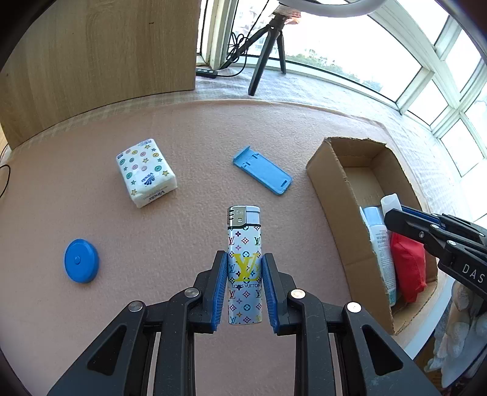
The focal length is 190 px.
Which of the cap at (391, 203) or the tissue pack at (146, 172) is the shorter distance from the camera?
cap
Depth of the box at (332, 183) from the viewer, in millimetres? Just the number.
206
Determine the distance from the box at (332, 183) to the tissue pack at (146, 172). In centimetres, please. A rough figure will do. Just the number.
21
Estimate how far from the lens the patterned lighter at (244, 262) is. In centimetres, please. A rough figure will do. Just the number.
11
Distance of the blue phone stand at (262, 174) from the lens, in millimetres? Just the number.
235
